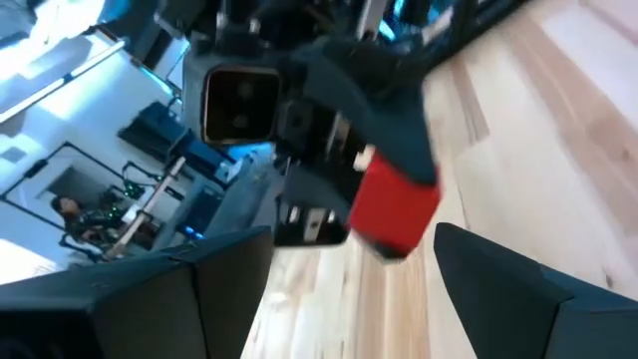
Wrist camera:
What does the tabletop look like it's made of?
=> Light-coloured wood
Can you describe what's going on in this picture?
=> A dark robotic arm or gripper is close to the camera with a red block at its tip, above a pale wooden table. Two dark gripper fingers reach in from the bottom edge. The tilted, blurry background shows a bright room with more equipment and what looks like a person at the far left.
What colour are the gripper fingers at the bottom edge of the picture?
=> They are black or very dark grey.
Let me know whether the cube at column 396, row 207 exceeds 0.5 inches in width.
=> Yes.
